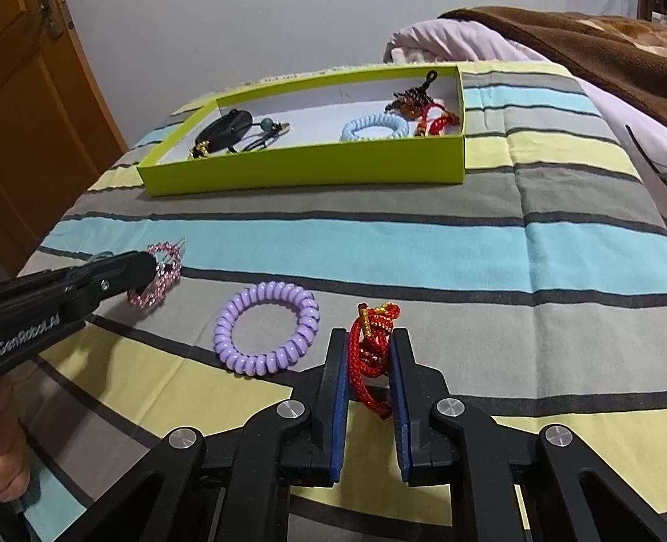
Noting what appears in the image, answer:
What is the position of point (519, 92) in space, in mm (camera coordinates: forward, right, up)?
(273, 176, 171)

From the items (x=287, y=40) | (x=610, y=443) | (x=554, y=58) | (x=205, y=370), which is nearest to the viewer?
(x=610, y=443)

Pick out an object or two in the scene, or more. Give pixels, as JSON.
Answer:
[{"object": "red cord bracelet", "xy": [371, 345]}]

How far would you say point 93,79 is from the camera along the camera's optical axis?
0.763 meters

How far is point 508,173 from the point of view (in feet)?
0.658

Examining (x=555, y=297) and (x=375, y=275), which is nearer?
(x=555, y=297)

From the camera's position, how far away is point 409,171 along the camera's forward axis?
0.686ft

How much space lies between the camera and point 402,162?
8.09 inches

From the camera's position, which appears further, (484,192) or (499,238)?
(484,192)

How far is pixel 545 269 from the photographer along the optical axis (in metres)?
0.148

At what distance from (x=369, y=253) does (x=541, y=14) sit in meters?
0.681

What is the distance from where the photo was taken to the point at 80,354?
188 mm

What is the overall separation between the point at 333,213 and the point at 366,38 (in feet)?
4.169

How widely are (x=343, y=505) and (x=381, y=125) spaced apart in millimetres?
269

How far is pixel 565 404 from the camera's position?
0.350ft

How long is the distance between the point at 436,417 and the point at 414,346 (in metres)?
0.074

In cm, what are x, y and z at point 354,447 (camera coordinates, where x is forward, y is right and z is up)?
(12.3, 0.7, -6.7)

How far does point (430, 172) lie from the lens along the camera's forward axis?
0.676 ft
